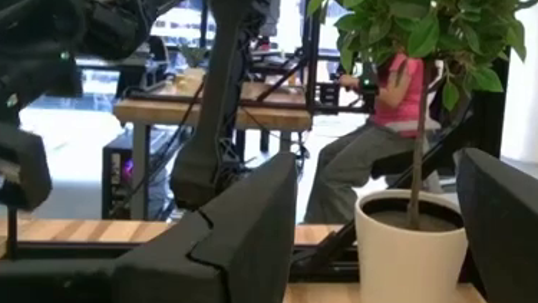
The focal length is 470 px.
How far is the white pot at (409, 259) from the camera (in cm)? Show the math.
Real span ≈ 11.0 cm
Edges: (360, 267), (459, 267)
Span in pixels = 459 - 360 = 99 px
Depth = focal length · real span / span in pixels = 470 · 11.0 / 99 = 52.2 cm
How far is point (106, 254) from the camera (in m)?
0.62
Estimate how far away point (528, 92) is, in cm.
409.1
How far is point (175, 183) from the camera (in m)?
0.59
